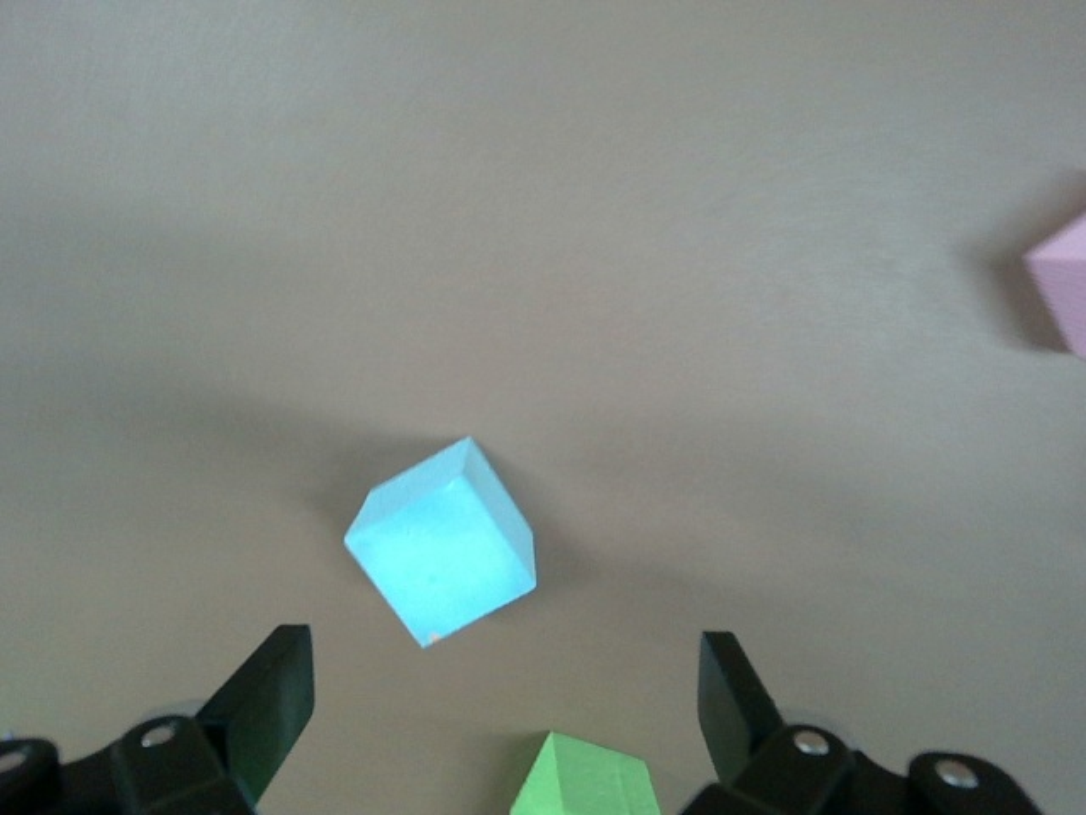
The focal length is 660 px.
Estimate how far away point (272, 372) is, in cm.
31.2
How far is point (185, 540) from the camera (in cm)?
33.0
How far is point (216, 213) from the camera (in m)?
0.293
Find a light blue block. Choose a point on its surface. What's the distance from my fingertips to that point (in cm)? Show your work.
Where the fingertips would meet: at (507, 663), depth: about 16.4 cm
Light blue block: at (440, 539), depth: about 27.6 cm
Ahead = object depth - fingertip depth = 27.6 - 16.4 = 11.2 cm
Right of the fingertips: about -3.5 cm
Down from the fingertips: about -1.0 cm
Total distance = sqrt(ahead^2 + right^2 + down^2) = sqrt(11.2^2 + (-3.5)^2 + (-1.0)^2) = 11.8 cm
